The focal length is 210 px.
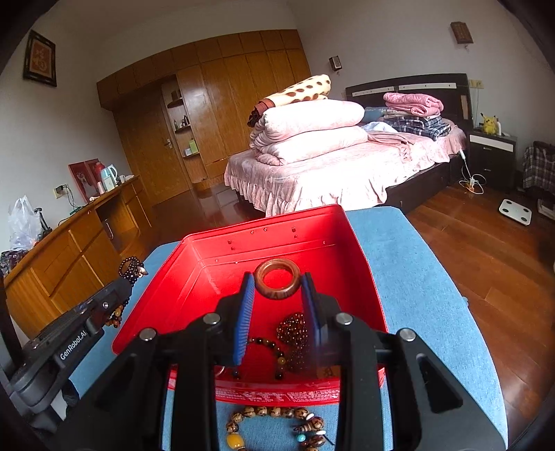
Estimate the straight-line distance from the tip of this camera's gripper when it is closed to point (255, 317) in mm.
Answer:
127

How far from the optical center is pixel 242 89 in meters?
2.872

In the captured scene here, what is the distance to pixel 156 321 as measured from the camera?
21.1 centimetres

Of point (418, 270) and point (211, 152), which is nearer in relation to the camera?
point (418, 270)

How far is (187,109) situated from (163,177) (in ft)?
4.287

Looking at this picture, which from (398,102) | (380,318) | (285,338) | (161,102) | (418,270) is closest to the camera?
(380,318)

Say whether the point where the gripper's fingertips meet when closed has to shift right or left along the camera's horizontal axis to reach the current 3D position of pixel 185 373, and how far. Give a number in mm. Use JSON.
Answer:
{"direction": "left", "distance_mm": 28}

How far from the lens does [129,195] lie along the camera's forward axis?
1.700m

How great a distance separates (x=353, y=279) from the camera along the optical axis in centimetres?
23.9

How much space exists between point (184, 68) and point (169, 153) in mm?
1525

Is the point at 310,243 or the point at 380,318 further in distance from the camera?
the point at 310,243

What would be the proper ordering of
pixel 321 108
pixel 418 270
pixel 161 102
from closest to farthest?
pixel 418 270, pixel 321 108, pixel 161 102

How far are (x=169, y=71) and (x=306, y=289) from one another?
3.687 m

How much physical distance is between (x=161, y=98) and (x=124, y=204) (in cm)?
249.1

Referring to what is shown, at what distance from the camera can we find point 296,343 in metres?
0.182

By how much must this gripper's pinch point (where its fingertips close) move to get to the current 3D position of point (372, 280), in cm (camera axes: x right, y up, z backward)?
(7.2, -0.4, -2.1)

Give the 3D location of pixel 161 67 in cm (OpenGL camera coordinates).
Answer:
(-180.3, 247.4, -222.1)

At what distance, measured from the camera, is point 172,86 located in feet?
8.533

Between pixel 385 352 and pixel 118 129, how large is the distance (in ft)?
14.043

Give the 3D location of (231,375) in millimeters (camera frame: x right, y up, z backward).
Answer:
(-45, -145, -168)

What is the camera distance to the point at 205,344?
62 millimetres

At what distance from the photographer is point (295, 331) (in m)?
0.192

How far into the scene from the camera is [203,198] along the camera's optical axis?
291.9 cm

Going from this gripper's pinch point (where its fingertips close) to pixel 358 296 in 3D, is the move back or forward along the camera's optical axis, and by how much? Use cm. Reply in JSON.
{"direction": "forward", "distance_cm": 8.1}

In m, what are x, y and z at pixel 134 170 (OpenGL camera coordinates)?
(-2.576, 1.014, -3.098)

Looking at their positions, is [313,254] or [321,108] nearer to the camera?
[313,254]

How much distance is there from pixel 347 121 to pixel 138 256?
173.4 cm
